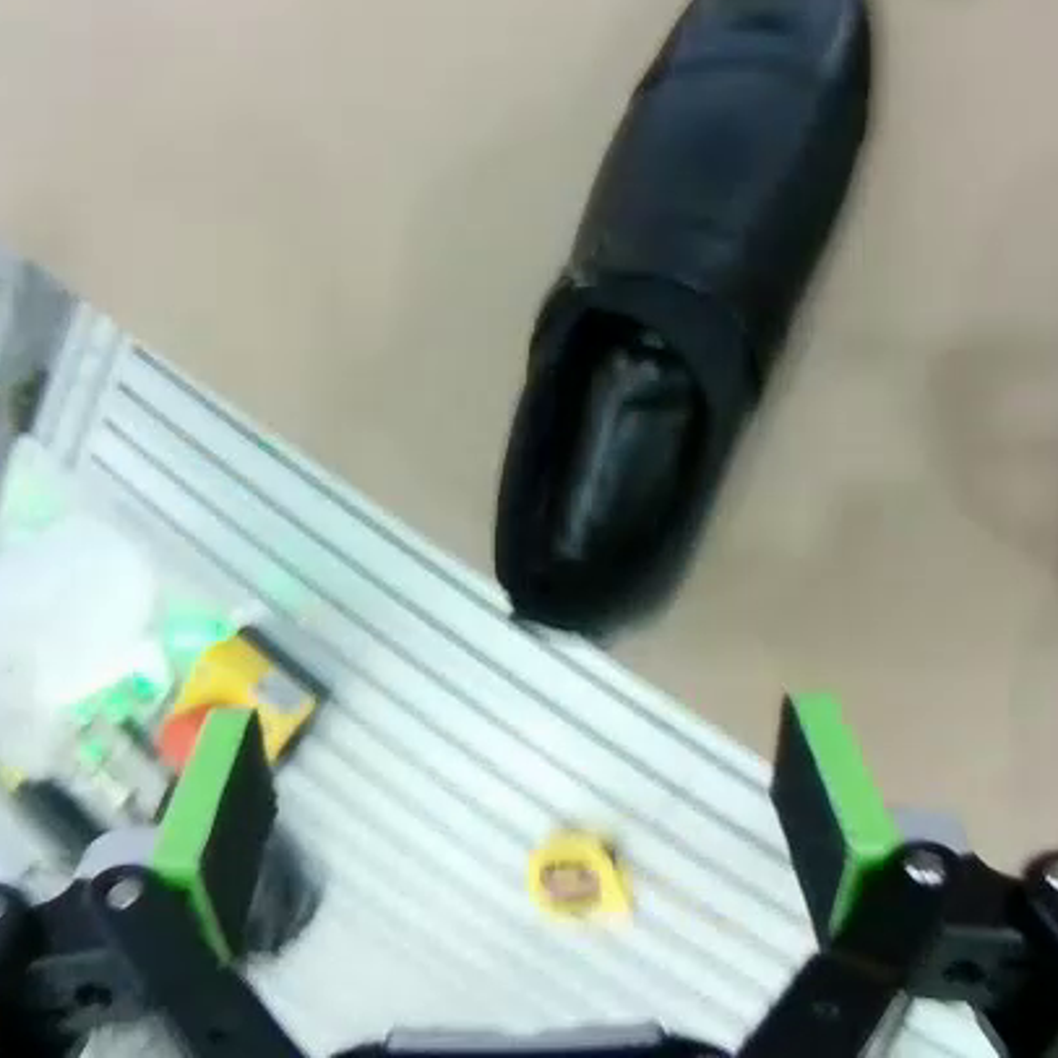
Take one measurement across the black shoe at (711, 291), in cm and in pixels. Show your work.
Actual span ≈ 7.2 cm
Edge pixels: (580, 234), (787, 325)
Span in the image = √((787 - 580)² + (325 - 234)²) = 226 px
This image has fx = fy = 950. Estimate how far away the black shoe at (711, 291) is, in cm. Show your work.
Distance = focal length · actual span / span in the image = 950 · 7.2 / 226 = 30.3 cm
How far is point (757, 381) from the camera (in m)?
0.284
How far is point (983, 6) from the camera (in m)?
0.301
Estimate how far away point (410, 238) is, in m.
0.395
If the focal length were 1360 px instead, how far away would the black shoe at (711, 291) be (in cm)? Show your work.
Distance = focal length · actual span / span in the image = 1360 · 7.2 / 226 = 43.3 cm
